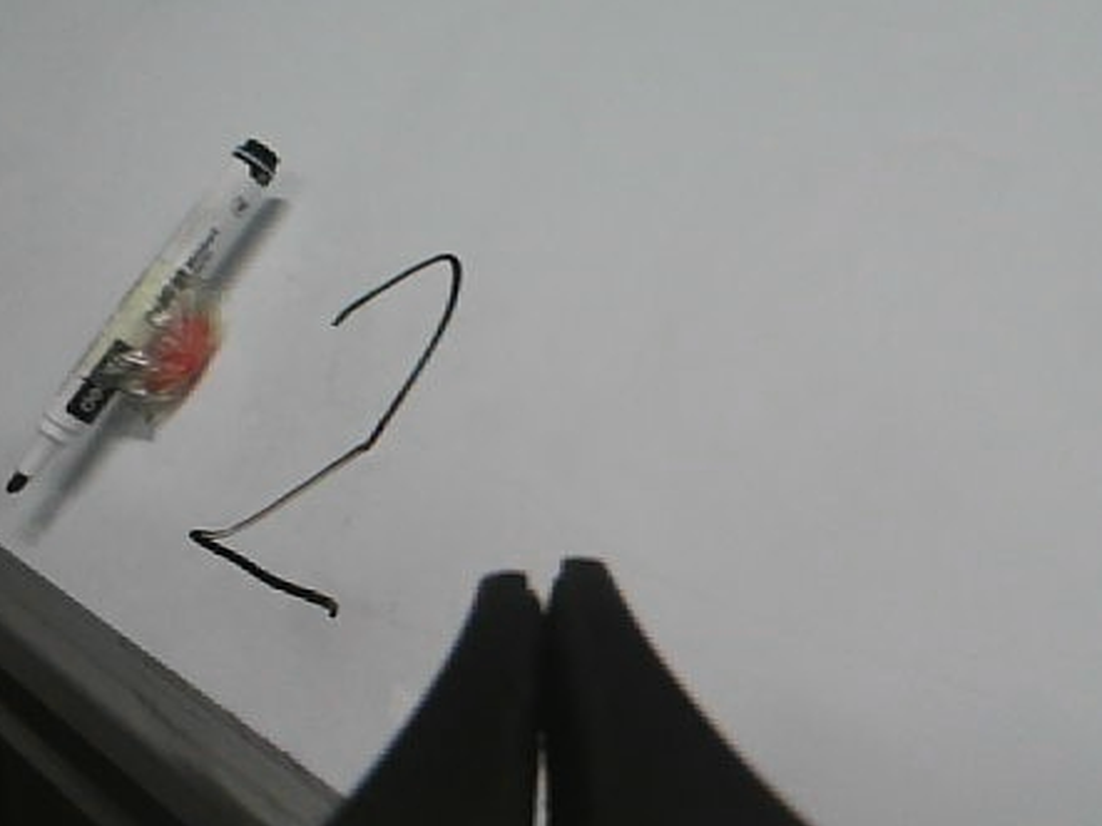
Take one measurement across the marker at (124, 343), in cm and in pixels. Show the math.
Actual size ≈ 13.7 cm
Opposite edges: (13, 492), (269, 152)
Apparent size = √((269 − 13)² + (492 − 152)²) = 426 px
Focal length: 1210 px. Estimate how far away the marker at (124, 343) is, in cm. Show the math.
Distance = focal length × actual size ÷ apparent size = 1210 × 13.7 ÷ 426 = 38.9 cm
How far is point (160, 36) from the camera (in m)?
0.520
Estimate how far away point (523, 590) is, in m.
0.107
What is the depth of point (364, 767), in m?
0.304
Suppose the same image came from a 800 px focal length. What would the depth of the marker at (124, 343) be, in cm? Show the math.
Distance = focal length × actual size ÷ apparent size = 800 × 13.7 ÷ 426 = 25.7 cm
